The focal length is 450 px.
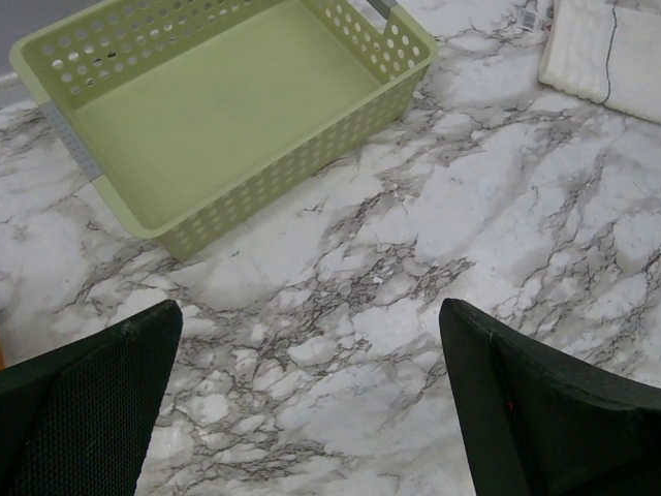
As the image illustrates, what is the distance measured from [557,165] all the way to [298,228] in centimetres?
26.8

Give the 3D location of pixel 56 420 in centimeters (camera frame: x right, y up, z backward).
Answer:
(-5.0, -3.1, -8.1)

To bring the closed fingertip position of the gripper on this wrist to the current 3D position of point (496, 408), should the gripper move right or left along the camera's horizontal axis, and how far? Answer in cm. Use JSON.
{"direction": "right", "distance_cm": 4.5}

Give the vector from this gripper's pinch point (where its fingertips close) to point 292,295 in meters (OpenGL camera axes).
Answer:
(-0.025, -0.020, -0.238)

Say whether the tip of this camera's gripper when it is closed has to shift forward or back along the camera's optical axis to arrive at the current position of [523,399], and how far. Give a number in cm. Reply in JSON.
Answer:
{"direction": "back", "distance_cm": 6.0}

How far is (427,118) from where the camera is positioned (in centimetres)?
45.7

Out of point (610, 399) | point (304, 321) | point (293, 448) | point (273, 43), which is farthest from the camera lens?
point (273, 43)

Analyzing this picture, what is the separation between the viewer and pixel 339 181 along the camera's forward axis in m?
0.426

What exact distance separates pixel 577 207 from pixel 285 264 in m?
0.289

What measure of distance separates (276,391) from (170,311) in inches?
9.36

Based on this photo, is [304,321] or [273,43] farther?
[273,43]

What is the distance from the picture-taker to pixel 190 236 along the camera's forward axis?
35.3 centimetres

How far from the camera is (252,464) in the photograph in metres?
0.340

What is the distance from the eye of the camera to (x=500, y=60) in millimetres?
489

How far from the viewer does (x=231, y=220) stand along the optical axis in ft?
1.263

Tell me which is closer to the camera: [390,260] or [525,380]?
[525,380]

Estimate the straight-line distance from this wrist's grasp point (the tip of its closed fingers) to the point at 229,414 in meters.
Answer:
0.242

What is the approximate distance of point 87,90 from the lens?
0.420 m

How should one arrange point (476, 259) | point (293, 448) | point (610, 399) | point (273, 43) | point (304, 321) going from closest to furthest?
point (610, 399)
point (293, 448)
point (304, 321)
point (476, 259)
point (273, 43)

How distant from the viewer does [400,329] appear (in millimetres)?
382

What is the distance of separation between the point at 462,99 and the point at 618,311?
254 millimetres

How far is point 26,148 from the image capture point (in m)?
0.416

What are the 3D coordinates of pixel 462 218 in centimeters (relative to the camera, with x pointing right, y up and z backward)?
(12.4, 2.8, -42.2)

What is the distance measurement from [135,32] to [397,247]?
30.9cm

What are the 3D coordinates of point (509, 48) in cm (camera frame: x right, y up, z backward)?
(19.9, 22.2, -49.6)

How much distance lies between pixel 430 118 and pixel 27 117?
1.292 ft

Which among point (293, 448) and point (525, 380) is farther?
point (293, 448)
